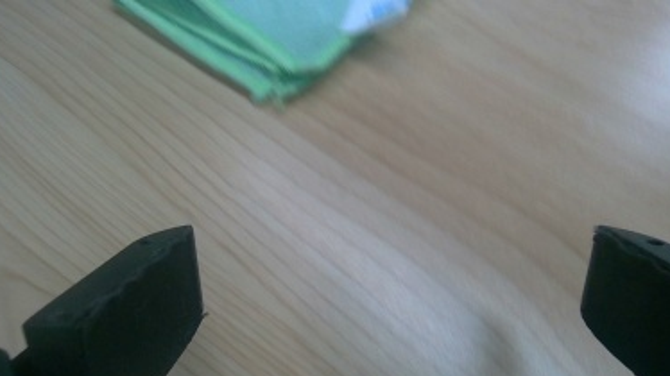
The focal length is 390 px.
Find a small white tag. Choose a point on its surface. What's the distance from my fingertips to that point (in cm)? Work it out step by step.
Where the fingertips would meet: at (386, 237), depth ≈ 11.2 cm
Small white tag: at (378, 18), depth ≈ 17.8 cm
Ahead = object depth - fingertip depth = 17.8 - 11.2 = 6.6 cm
Right of the fingertips ≈ 0.2 cm
Down from the fingertips ≈ -9.7 cm
Distance = sqrt(ahead^2 + right^2 + down^2) = sqrt(6.6^2 + 0.2^2 + (-9.7)^2) = 11.7 cm
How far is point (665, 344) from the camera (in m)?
0.071
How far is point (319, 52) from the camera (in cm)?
17.5
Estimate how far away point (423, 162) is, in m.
0.157
